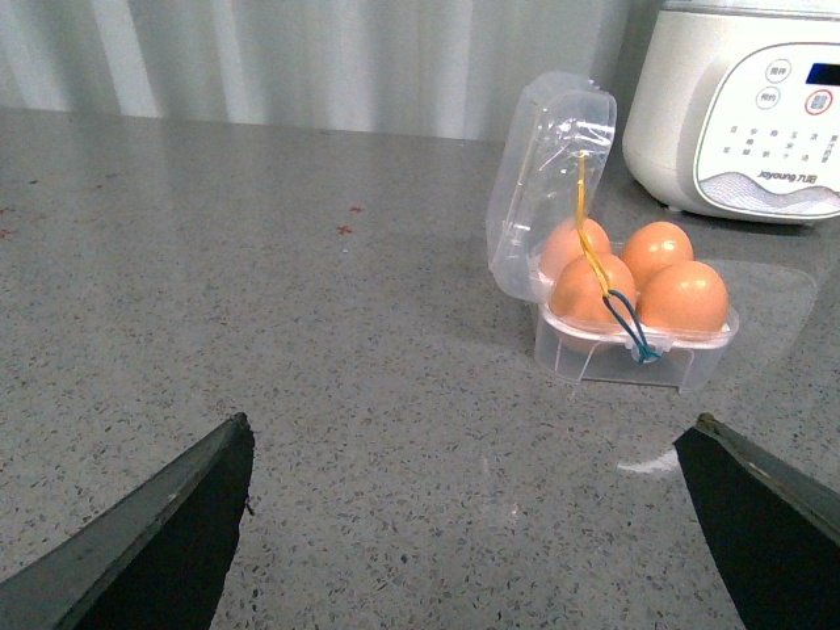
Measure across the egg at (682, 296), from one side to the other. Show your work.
Actual size ≈ 3.5 cm
Opposite edges: (682, 261), (682, 330)
Size in the image = 330 - 261 = 69 px
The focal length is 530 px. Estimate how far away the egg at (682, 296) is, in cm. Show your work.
Depth = focal length · actual size / size in the image = 530 · 3.5 / 69 = 26.9 cm
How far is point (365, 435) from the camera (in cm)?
23.2
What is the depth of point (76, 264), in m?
0.353
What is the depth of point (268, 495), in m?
0.201
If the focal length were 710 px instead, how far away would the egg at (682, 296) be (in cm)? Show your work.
Depth = focal length · actual size / size in the image = 710 · 3.5 / 69 = 36.0 cm
